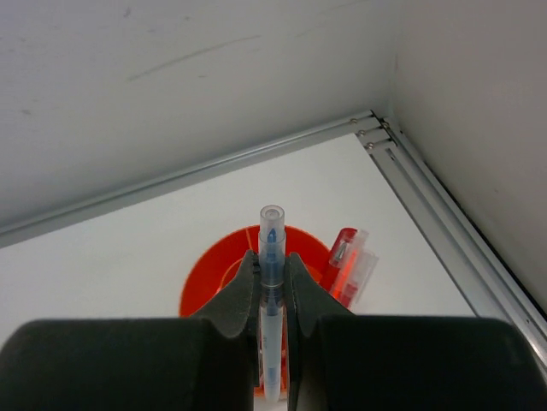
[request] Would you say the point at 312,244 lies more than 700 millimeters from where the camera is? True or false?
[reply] False.
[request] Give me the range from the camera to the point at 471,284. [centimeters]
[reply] 37.7 centimeters.
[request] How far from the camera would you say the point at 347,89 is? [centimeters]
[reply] 52.2 centimeters.
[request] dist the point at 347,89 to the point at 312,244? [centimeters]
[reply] 31.2 centimeters.
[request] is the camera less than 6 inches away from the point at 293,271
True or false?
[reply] True.
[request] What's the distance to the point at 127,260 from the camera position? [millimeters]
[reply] 431 millimeters.
